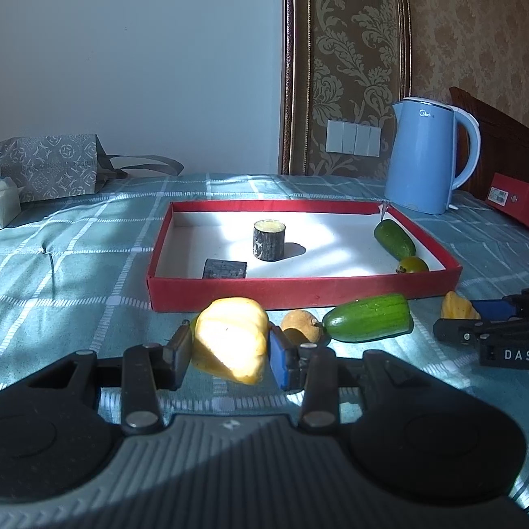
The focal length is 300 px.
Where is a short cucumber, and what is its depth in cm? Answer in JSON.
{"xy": [379, 316], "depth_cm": 20.3}
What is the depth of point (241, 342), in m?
0.13
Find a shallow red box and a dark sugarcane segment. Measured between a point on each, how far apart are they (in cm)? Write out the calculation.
Shallow red box: pixel (336, 230), depth: about 38.9 cm
Dark sugarcane segment: pixel (268, 243), depth: about 30.5 cm
Difference in the image plane: about 10.6 cm
Depth difference = 38.9 - 30.5 = 8.4 cm
Total distance = sqrt(difference in the image plane^2 + depth difference^2) = sqrt(10.6^2 + 8.4^2) = 13.5 cm
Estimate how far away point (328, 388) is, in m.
0.07
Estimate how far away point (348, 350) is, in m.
0.21
